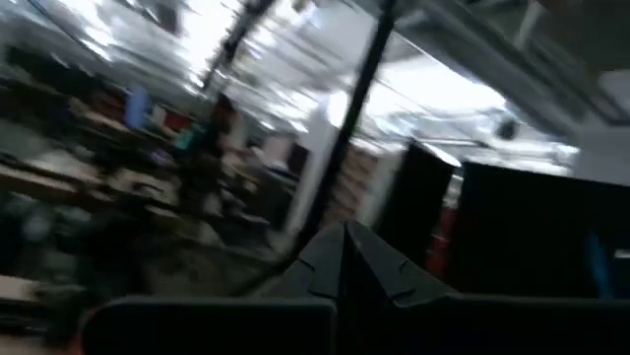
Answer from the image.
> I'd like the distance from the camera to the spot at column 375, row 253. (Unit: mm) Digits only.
78
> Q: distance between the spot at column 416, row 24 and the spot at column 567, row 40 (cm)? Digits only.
125
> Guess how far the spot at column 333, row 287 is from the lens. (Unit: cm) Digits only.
6
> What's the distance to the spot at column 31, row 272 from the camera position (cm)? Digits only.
199
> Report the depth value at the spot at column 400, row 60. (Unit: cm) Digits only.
353
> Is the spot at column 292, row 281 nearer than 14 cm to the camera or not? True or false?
True.
